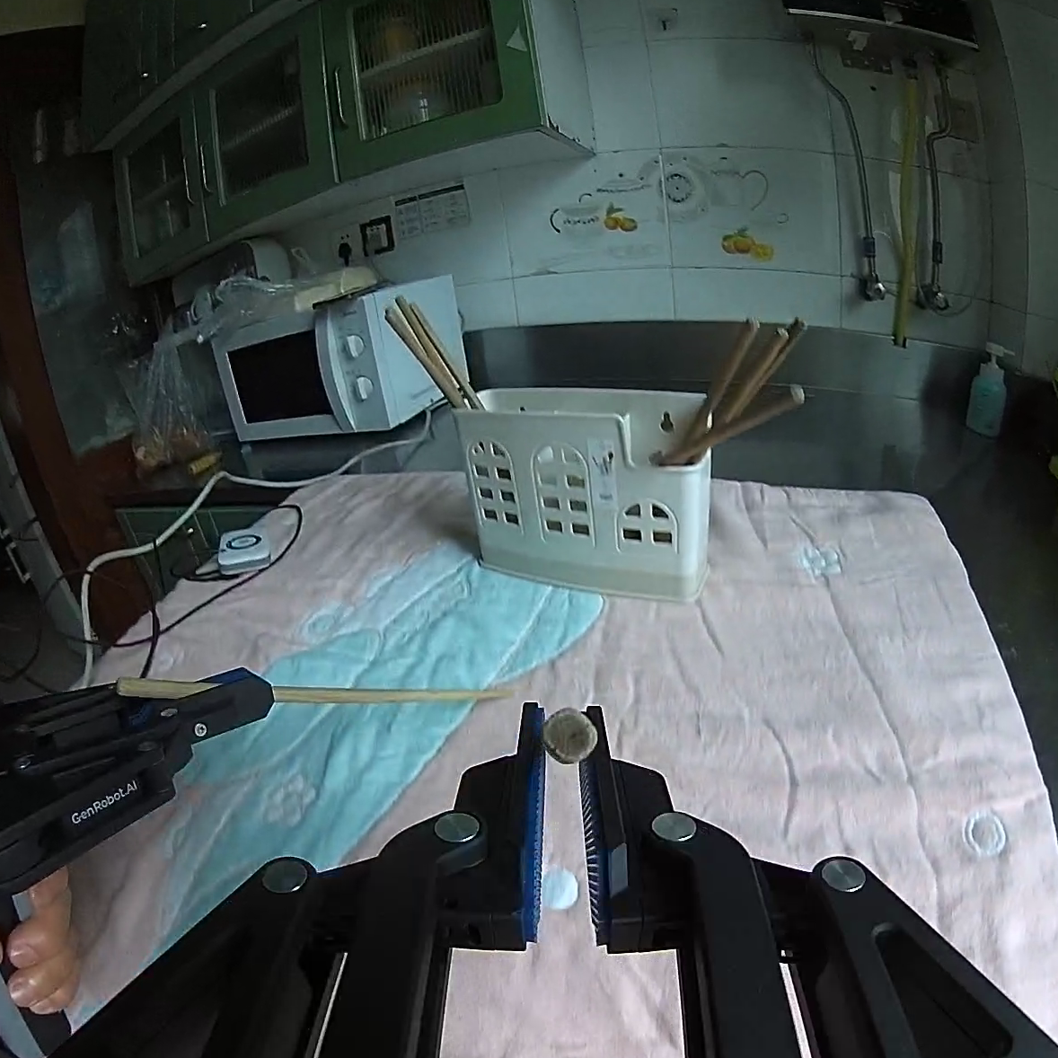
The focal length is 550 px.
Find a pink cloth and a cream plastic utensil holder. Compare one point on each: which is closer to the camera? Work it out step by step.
Pink cloth: at (817, 711), depth ≈ 30.4 cm
Cream plastic utensil holder: at (573, 505), depth ≈ 40.4 cm
Depths: 30.4 < 40.4
Answer: pink cloth
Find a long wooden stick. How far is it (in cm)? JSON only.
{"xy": [134, 687], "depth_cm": 17.9}
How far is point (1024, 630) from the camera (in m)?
0.344
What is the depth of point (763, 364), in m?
0.272
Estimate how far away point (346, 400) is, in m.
0.877
